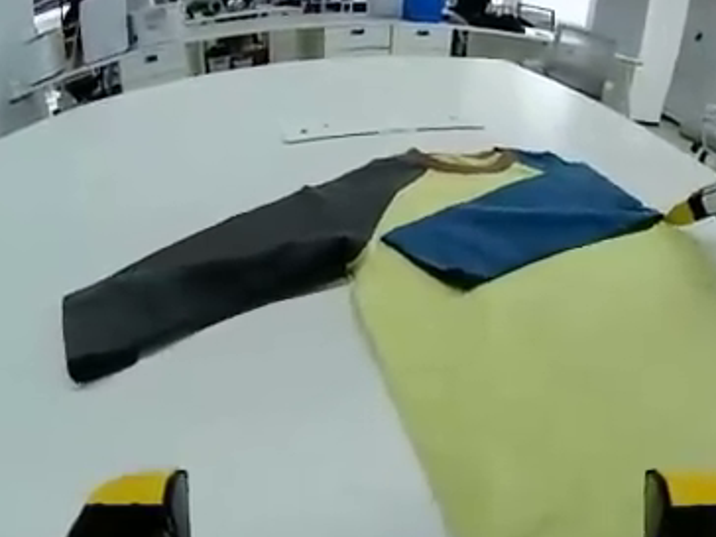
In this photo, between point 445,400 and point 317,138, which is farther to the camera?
point 317,138

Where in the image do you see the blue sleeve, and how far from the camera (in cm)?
(522,219), 35.5 cm

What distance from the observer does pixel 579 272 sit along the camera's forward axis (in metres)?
0.302

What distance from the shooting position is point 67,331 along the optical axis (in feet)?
0.811

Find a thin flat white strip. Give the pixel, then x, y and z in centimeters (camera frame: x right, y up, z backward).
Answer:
(384, 132), at (3.2, 18.3, -53.8)

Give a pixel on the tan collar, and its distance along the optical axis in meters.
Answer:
(463,158), 0.459 meters

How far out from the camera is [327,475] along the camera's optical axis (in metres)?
0.183

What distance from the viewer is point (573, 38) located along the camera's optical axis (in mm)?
2366

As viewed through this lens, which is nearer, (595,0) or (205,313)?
(205,313)

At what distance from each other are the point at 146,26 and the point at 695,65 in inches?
215.73

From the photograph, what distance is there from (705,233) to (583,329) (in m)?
0.296

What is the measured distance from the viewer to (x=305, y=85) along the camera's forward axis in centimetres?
76.2

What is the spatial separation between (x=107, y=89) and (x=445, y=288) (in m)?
4.621

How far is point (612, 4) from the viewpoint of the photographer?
324.3 centimetres

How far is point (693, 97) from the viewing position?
348.1 centimetres

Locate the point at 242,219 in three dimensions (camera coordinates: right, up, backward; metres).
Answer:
(-0.103, 0.044, -0.360)

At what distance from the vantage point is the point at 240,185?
0.418 meters

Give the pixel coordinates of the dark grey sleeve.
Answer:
(207, 276)

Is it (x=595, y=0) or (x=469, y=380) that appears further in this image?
(x=595, y=0)

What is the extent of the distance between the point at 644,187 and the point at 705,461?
1.329 ft

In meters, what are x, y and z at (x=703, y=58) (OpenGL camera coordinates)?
(3.934, 2.663, -3.162)
